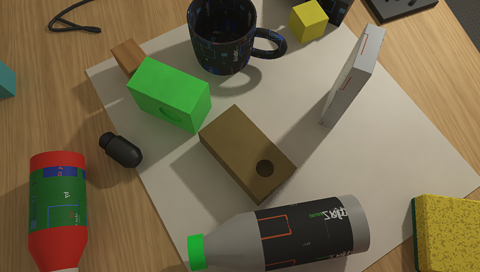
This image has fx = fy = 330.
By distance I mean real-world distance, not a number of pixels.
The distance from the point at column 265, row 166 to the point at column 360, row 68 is 13 cm.
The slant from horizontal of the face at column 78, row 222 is 66 deg.
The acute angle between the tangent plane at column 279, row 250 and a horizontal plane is 27 deg.
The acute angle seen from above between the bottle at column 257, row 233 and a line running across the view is 10 deg.
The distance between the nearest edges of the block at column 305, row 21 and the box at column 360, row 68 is 7 cm.
